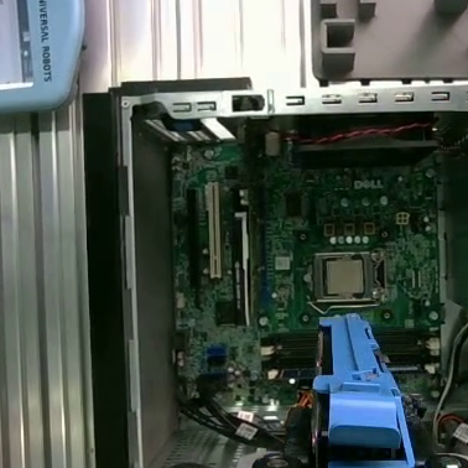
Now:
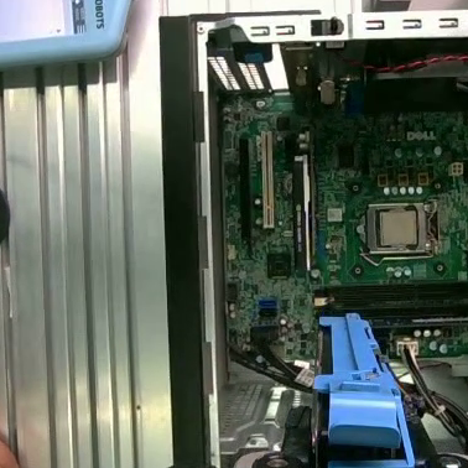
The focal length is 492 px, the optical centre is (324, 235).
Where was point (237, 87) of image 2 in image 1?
[183, 139]
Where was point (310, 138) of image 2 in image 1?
[248, 195]
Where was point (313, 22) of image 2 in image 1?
[234, 98]
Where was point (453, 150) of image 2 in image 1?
[400, 199]
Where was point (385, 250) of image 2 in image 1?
[332, 299]
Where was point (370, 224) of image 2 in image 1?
[317, 273]
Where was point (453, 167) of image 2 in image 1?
[399, 217]
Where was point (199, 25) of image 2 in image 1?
[124, 100]
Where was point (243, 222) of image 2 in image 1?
[191, 270]
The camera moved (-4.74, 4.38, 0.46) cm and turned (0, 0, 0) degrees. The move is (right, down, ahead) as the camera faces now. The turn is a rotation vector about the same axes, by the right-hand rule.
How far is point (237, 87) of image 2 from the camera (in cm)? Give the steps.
Same point in image 1: (183, 139)
Lens distortion: small
Without the rotation = (183, 139) rotated by (0, 0, 0) degrees = (183, 139)
Parallax in x = 183 − 237 = -54 px
Pixels from centre = 183 − 324 = -141 px
Depth = (focal length × move right − pixels from centre × move ahead) / parallax = (492 × (-4.74) − (-141) × 0.46) / (-54) = (-2332.08 − (-64.86)) / (-54) = -2267.22 / (-54) = 42.0 cm
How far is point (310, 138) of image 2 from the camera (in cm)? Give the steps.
Same point in image 1: (248, 195)
Lens distortion: small
Without the rotation = (248, 195) rotated by (0, 0, 0) degrees = (248, 195)
Parallax in x = 248 − 310 = -62 px
Pixels from centre = 248 − 324 = -76 px
Depth = (focal length × move right − pixels from centre × move ahead) / parallax = (492 × (-4.74) − (-76) × 0.46) / (-62) = (-2332.08 − (-34.96)) / (-62) = -2297.12 / (-62) = 37.1 cm
